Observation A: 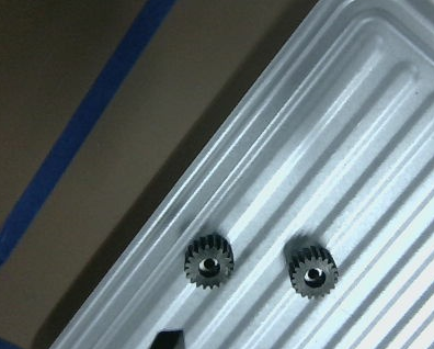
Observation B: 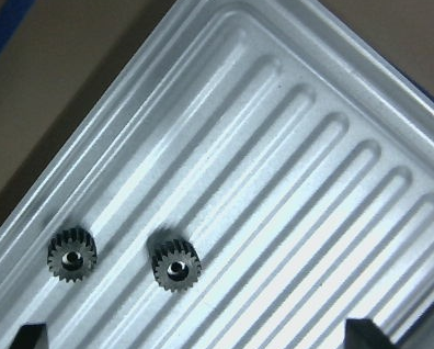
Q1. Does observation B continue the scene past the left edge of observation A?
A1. no

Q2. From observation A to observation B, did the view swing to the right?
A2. yes

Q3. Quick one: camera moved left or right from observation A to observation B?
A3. right

